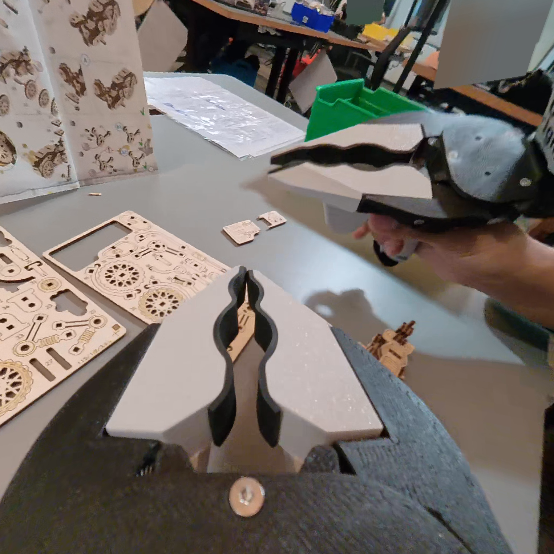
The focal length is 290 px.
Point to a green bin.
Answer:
[356, 103]

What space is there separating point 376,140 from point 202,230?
0.556ft

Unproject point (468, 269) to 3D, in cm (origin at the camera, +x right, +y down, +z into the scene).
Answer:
(15.5, -0.4, 25.7)

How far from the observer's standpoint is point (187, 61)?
2.290 metres

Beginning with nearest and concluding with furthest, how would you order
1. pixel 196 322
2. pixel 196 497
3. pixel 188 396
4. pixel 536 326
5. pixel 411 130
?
pixel 196 497 → pixel 188 396 → pixel 196 322 → pixel 411 130 → pixel 536 326

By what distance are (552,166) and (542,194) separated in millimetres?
17

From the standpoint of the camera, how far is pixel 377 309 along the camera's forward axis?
0.292 meters

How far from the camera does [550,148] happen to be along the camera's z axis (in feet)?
0.613

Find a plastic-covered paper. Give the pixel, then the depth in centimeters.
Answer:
(220, 114), 52.6 centimeters

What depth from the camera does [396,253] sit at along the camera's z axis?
265 mm

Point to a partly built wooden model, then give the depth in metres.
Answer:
(391,348), 0.206 metres

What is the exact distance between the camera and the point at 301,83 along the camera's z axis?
9.742ft

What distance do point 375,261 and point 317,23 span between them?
2961mm

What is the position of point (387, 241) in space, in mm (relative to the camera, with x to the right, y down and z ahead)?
(90, -28, 258)

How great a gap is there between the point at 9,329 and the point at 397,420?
0.699ft

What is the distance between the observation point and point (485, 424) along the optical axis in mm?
235

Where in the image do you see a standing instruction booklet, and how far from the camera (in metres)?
[27,73], 0.220 metres

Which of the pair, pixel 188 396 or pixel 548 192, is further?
pixel 548 192

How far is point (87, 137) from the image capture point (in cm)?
27.2

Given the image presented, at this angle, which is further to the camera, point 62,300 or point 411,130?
point 411,130

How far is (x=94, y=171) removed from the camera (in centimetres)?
28.4
